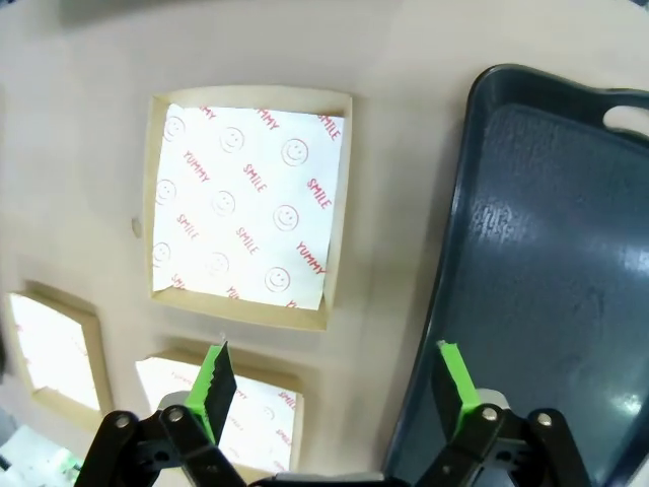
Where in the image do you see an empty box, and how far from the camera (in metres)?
(248, 202), 0.244 metres

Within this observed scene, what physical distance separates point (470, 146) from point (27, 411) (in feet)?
2.055

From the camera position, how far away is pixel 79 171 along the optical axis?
260mm

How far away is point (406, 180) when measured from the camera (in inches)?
8.83

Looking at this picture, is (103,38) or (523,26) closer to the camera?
(523,26)

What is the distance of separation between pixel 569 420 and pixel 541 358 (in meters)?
0.085

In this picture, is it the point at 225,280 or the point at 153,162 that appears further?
the point at 225,280

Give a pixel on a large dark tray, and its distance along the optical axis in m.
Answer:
(548,254), 0.218 m

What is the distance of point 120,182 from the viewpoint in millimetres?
256

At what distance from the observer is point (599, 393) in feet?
0.777

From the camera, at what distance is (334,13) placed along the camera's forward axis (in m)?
0.203

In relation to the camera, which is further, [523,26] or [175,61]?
[175,61]

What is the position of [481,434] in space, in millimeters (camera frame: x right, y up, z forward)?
(40, -47, 80)

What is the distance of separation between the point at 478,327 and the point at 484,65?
17.5 centimetres

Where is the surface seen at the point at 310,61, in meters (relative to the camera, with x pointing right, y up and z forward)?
(-0.009, 0.122, 0.214)

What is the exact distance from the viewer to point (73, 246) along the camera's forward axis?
0.918 ft

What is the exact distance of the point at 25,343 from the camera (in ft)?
0.979

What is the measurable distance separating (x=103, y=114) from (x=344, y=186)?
20.2 centimetres

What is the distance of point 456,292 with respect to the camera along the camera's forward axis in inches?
9.20
